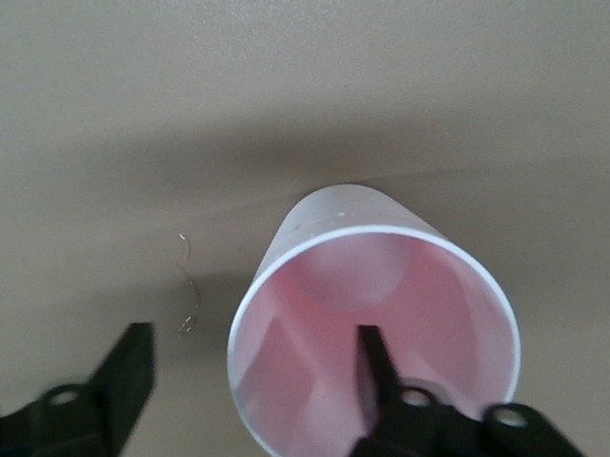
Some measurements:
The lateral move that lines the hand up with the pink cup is 0.038 meters to the right.
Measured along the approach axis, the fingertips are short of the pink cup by 0.044 meters.
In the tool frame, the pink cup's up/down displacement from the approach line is 0.017 meters up.
